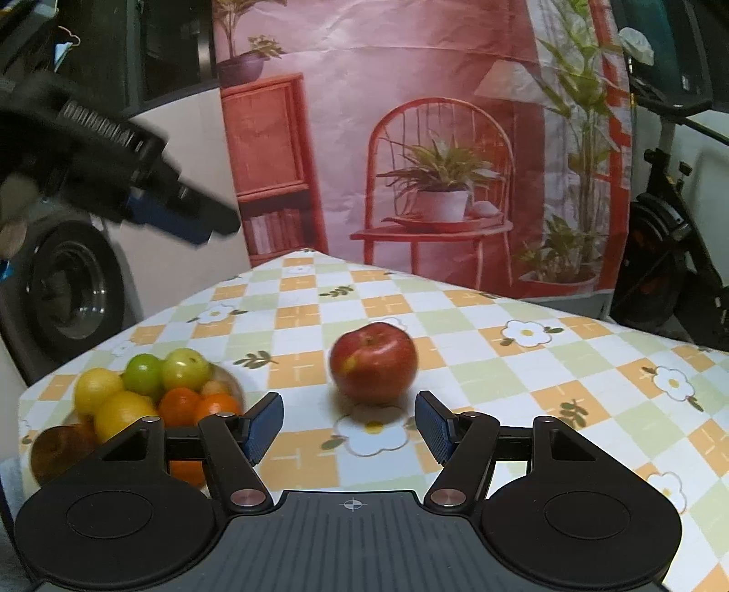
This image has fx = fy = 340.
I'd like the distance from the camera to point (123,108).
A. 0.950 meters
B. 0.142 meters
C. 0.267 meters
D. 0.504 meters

A. 0.950 meters

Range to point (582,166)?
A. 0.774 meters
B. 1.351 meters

A. 0.774 meters

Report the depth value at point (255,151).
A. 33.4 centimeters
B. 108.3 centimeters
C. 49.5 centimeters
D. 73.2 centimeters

D. 73.2 centimeters

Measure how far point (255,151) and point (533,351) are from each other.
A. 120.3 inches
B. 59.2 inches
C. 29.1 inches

C. 29.1 inches

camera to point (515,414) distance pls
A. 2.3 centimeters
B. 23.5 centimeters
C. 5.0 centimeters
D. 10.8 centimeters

B. 23.5 centimeters

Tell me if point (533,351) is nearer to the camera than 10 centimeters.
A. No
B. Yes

A. No

